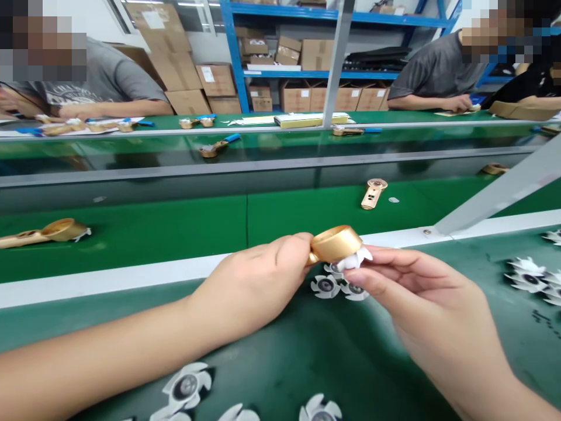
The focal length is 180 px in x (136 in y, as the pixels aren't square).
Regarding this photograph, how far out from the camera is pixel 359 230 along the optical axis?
33.3 cm

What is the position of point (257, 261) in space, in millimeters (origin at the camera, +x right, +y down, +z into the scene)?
(-18, 56, 153)

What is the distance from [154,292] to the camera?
23.8cm

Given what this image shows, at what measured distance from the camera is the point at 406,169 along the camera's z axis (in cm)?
145.7

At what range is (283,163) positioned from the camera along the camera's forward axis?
2.971 feet

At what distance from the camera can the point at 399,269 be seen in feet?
0.533

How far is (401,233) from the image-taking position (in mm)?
299

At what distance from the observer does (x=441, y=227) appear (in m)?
0.290

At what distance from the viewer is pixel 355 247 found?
142mm

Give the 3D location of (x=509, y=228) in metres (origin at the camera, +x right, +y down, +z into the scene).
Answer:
(0.428, 0.045, 0.297)

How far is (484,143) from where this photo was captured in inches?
58.20

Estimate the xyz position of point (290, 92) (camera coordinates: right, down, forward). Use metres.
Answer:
(0.106, -1.537, 1.757)
